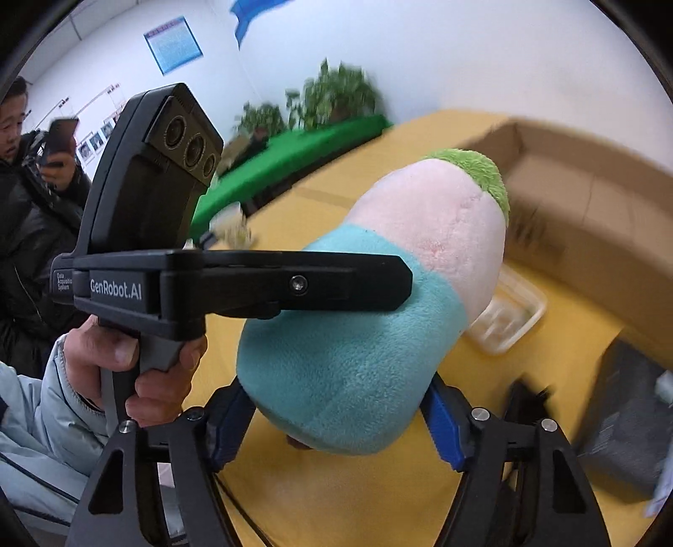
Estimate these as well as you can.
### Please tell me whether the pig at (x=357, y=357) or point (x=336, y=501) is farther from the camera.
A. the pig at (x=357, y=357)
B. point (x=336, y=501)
B. point (x=336, y=501)

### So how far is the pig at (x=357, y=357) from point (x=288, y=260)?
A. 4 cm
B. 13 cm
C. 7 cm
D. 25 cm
A. 4 cm

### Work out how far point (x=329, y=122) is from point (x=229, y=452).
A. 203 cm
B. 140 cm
B. 140 cm

